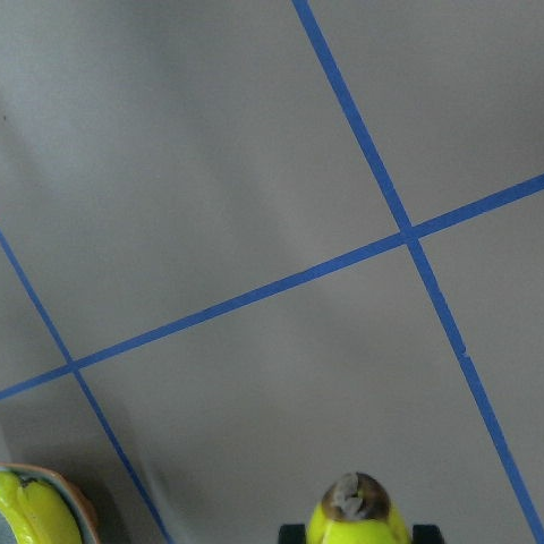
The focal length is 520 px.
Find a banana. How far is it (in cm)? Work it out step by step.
Location: (37, 515)
Opposite edges: (10, 525), (59, 494)
Apparent size = sqrt((59 - 10)**2 + (525 - 494)**2) = 58 px
True size ~ 6.1 cm
Depth = focal length * true size / apparent size = 520 * 6.1 / 58 = 54.7 cm
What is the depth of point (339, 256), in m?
0.419
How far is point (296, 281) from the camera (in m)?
0.439
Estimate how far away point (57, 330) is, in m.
0.560
